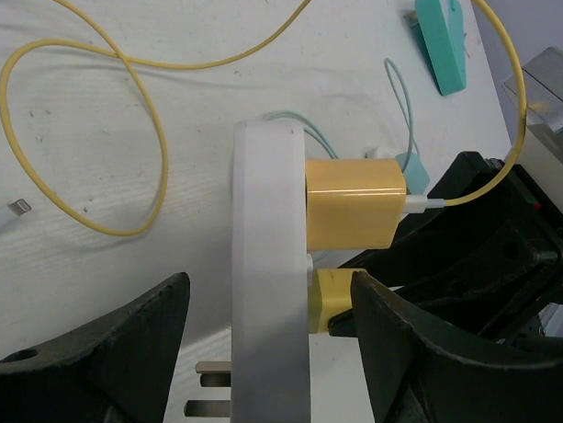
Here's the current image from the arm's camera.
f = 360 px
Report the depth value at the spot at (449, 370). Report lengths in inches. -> It's roughly 2.4 inches from the lens.
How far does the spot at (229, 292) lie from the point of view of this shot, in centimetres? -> Maybe 25.1 centimetres.
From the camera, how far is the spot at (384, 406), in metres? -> Close to 0.101 metres.
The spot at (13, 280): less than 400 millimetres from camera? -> Yes.
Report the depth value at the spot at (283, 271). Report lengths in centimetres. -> The spot at (283, 271) sits about 12.9 centimetres away.
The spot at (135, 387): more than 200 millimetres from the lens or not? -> No.
